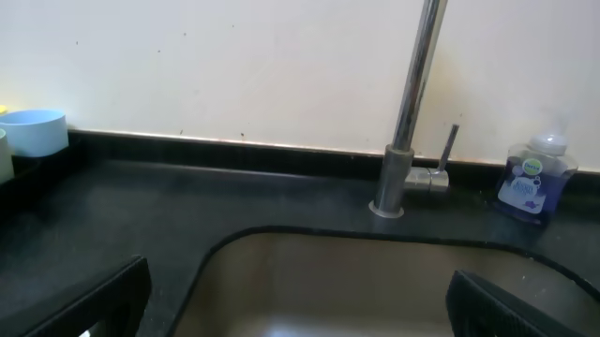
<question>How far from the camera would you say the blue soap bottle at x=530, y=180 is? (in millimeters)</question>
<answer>402</answer>
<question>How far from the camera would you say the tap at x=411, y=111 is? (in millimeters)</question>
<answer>357</answer>
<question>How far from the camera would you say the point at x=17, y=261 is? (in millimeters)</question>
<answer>299</answer>
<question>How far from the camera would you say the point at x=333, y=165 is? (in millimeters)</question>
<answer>479</answer>
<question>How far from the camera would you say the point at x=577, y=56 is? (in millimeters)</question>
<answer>425</answer>
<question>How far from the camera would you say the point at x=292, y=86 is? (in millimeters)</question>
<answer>448</answer>
